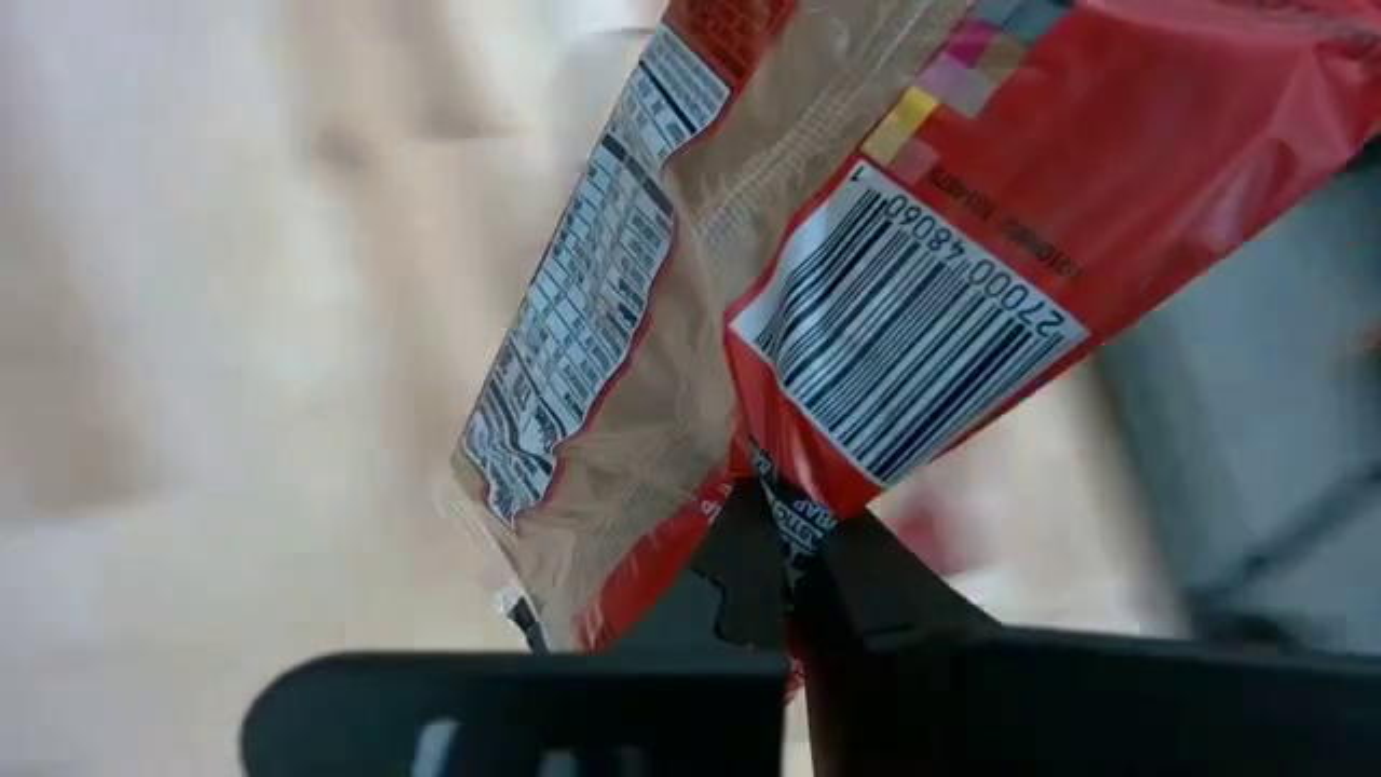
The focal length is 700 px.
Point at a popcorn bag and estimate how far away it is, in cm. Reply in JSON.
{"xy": [909, 186], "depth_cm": 8.4}
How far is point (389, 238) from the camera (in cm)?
30.2
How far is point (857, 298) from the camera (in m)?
0.088
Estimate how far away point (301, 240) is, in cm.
28.8
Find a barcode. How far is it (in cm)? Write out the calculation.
Location: (898, 326)
Endpoints: (794, 231), (986, 412)
Size in pixels = √((986 − 794)² + (412 − 231)²) = 264 px
Real size ≈ 3.4 cm
Distance from the camera = focal length × real size ÷ size in pixels = 700 × 3.4 ÷ 264 = 9.0 cm
